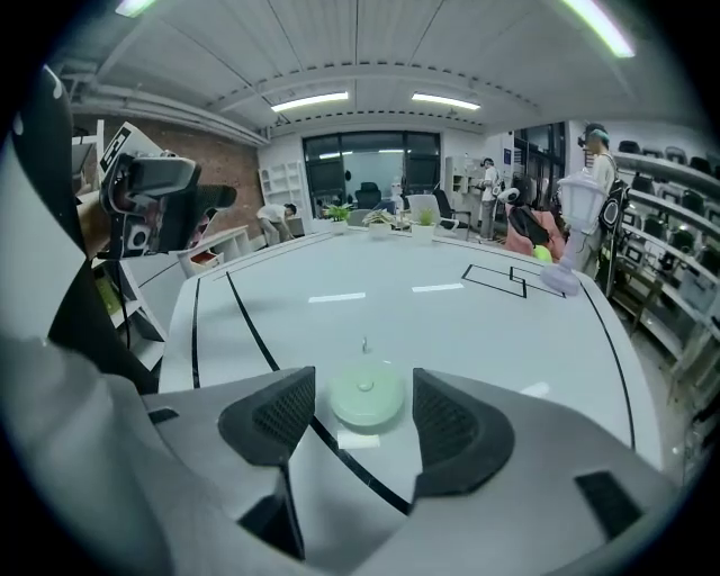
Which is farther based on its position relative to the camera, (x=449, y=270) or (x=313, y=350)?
(x=449, y=270)

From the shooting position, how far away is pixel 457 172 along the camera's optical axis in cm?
328.9

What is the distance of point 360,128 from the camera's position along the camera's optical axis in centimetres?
321.0

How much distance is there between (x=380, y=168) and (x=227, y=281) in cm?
462.7

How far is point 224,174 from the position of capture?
2268mm

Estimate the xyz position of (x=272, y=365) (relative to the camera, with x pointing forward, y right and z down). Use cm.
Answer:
(13.2, -7.8, 6.9)

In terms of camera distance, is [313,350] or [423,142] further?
[423,142]

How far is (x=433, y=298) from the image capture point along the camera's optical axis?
0.203 meters

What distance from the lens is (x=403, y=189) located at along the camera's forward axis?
11.546ft

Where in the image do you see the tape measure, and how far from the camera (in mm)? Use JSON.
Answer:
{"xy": [366, 397], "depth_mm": 89}

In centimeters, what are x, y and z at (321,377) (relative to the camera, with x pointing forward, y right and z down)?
(12.3, -3.2, 7.2)

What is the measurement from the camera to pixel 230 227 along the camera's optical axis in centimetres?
259.8

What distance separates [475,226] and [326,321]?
5.073 m

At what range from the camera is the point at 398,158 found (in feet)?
11.949

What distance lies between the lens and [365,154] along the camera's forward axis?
358.5cm

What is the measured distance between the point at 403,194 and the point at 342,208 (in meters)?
3.744

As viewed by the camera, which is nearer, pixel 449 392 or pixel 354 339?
pixel 449 392

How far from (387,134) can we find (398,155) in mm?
616
